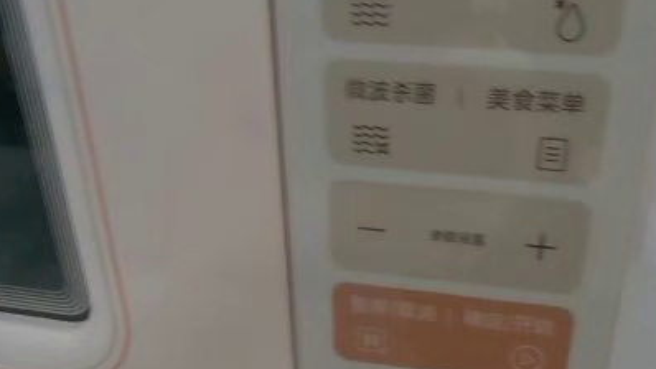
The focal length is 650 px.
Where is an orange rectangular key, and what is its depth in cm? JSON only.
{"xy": [452, 335], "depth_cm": 16.1}
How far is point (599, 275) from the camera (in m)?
0.147
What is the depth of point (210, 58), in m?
0.141
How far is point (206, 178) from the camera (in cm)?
15.5
